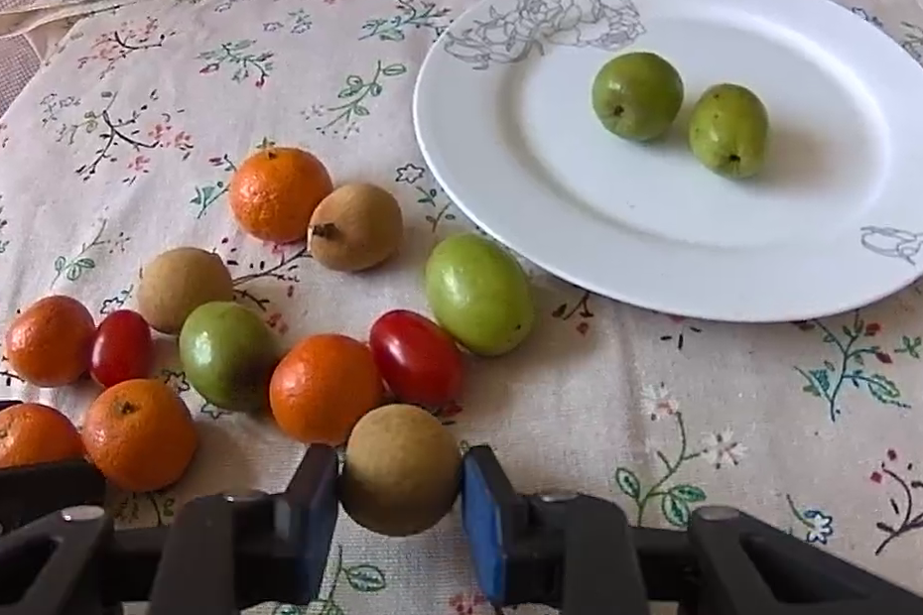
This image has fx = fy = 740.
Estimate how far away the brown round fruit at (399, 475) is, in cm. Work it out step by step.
Real size ≈ 2.6 cm
Endpoints: (392, 537), (409, 406)
Apparent size = √((409 − 392)² + (537 − 406)²) = 132 px
Depth = focal length × real size ÷ apparent size = 740 × 2.6 ÷ 132 = 14.6 cm
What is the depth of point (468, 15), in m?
0.289
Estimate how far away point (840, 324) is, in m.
0.188
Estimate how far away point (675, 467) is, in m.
0.171
